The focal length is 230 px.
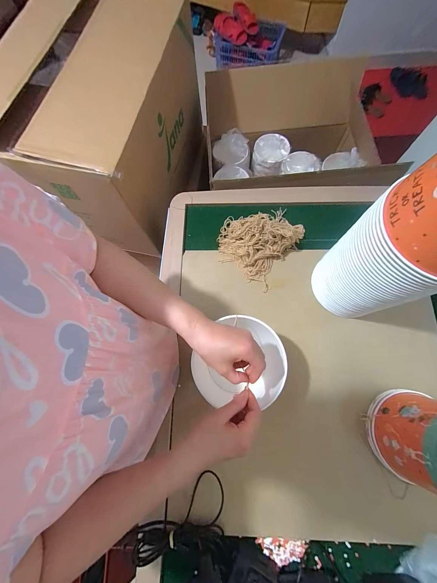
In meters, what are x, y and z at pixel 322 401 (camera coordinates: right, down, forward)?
(0.242, 0.258, 0.543)

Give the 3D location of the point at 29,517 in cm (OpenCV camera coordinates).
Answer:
(-15.2, 18.1, 18.7)

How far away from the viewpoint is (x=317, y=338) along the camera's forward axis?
1.794ft

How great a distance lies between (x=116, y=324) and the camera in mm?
292

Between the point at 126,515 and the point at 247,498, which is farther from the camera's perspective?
the point at 247,498

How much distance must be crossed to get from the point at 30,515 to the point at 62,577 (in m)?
0.152

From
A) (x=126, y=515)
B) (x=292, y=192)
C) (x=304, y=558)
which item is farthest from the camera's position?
(x=292, y=192)

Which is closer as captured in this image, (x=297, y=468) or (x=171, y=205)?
(x=297, y=468)

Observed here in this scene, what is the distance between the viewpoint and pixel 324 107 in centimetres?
108.4

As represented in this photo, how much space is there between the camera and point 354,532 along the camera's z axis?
442mm

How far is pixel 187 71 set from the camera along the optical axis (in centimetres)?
82.2

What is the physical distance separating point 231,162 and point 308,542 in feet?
4.006

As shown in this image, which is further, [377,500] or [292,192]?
[292,192]

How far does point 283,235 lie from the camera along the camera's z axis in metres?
0.547

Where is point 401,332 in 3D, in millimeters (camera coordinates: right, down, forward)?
(409, 92, 519)

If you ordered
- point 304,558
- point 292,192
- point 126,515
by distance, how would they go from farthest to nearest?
1. point 292,192
2. point 304,558
3. point 126,515

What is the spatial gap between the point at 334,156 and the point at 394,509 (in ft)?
3.877

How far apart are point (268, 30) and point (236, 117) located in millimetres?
1198

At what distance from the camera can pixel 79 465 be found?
0.723 feet

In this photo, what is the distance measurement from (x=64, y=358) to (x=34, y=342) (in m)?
0.033

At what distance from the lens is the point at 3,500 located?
16.9cm

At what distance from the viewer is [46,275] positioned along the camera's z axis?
223mm

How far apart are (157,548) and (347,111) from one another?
160.5cm
